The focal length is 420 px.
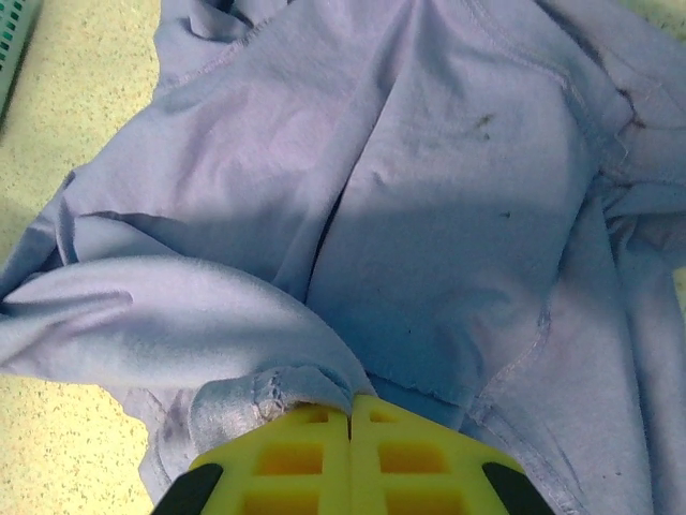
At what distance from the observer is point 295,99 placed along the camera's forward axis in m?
0.249

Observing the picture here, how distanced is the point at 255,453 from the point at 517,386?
0.469ft

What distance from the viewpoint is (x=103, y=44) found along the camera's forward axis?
37.1 cm

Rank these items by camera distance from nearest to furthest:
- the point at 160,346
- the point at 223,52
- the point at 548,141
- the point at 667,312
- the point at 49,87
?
the point at 667,312 < the point at 548,141 < the point at 160,346 < the point at 223,52 < the point at 49,87

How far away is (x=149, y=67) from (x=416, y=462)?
0.368 meters

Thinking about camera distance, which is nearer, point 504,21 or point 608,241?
point 608,241

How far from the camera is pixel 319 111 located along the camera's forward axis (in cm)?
24.2

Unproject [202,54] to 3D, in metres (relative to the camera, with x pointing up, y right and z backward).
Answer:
(0.142, -0.097, -0.285)

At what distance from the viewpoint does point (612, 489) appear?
0.506 feet

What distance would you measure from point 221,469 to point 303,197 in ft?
0.616

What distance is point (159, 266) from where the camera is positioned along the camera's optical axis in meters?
0.219

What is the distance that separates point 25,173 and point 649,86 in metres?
0.487

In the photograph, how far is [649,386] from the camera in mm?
162

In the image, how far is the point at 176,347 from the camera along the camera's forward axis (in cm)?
19.8

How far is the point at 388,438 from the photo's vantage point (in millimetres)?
71

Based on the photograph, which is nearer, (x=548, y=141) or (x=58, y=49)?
(x=548, y=141)

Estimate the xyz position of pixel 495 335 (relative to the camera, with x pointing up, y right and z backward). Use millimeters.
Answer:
(-32, 66, -182)

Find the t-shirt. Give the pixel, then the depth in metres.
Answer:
(429,193), 0.200 metres
